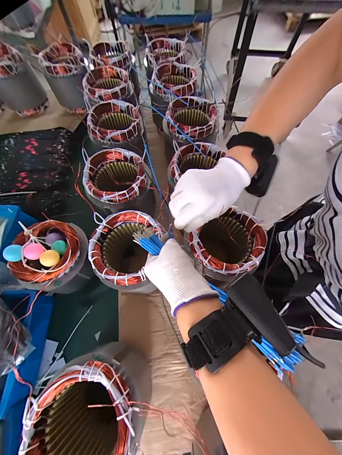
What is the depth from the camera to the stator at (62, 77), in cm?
65.5
